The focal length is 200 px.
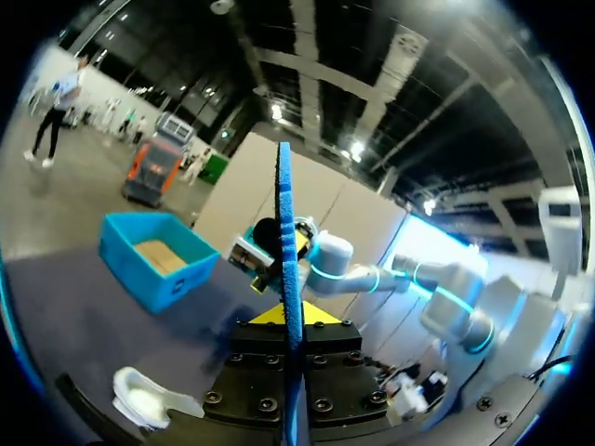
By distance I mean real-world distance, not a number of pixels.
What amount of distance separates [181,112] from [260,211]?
5799 millimetres

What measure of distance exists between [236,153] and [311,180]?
3.893 feet

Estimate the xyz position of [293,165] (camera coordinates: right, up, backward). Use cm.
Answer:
(-3.2, 80.5, -247.1)

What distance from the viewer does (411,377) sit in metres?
1.639

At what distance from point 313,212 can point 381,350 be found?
209.8 cm

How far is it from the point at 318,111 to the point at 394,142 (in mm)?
2692

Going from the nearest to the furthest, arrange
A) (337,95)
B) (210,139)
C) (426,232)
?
(426,232) < (337,95) < (210,139)

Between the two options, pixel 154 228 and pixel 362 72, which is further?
pixel 362 72

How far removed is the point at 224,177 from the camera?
2648mm

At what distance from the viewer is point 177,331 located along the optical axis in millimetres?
404

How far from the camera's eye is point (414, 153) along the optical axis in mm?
4992

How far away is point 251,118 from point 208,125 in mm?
1818

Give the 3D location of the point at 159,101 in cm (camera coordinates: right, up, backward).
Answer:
(-458.7, 424.3, -437.9)

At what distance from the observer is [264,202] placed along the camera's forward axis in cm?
253.1

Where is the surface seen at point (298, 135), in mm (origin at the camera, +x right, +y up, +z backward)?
(125, 3709, -7270)

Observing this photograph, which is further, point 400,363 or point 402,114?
point 402,114

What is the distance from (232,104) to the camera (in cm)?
653.6

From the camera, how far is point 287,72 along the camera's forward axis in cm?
463.4

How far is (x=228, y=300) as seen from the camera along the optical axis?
712mm

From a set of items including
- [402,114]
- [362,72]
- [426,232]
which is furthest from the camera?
[402,114]

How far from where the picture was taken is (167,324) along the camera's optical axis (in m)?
0.400

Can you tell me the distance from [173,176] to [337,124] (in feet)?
18.690

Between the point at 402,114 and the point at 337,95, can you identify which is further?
the point at 337,95
